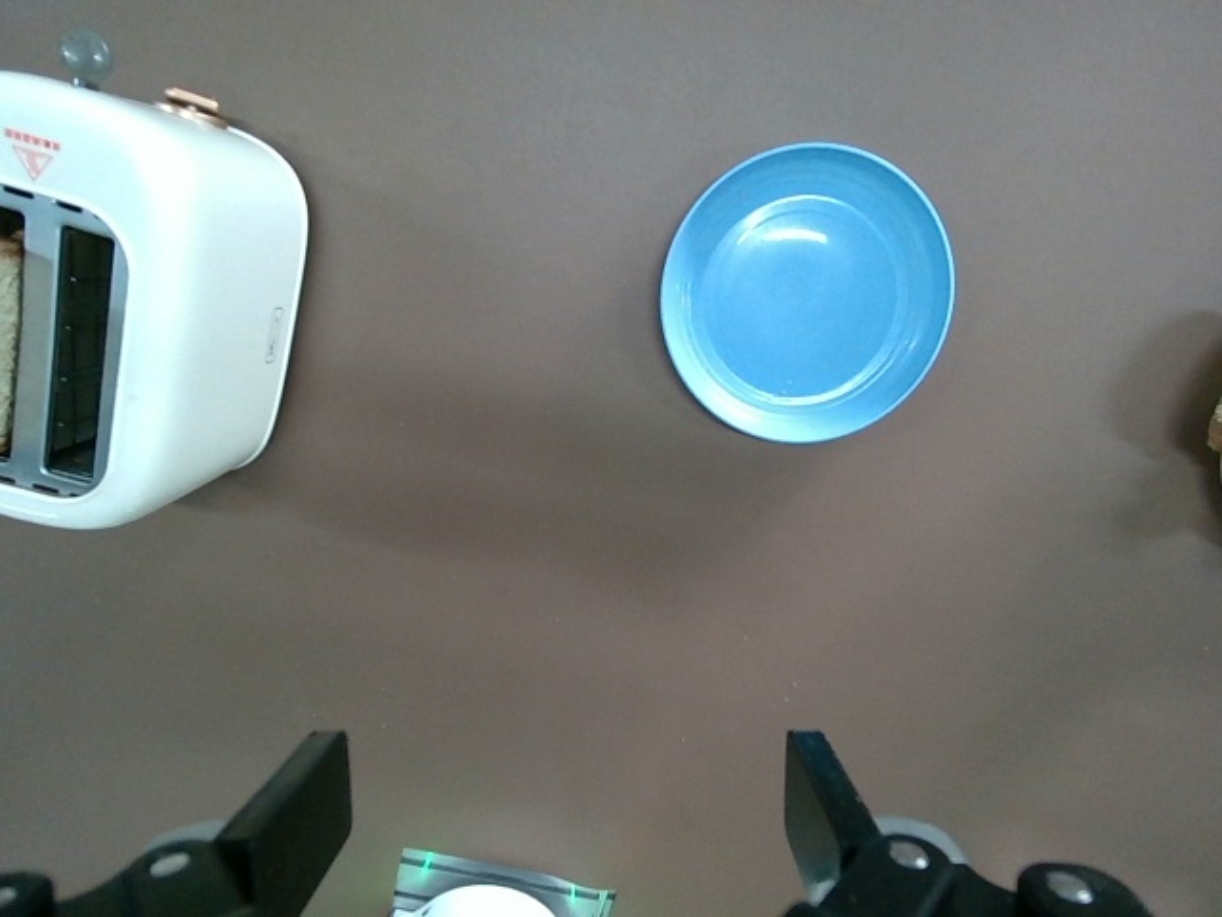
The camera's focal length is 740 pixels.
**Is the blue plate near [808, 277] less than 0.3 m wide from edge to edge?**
yes

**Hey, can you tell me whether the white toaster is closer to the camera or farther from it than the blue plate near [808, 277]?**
closer

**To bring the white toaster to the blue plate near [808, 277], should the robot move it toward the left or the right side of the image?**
right

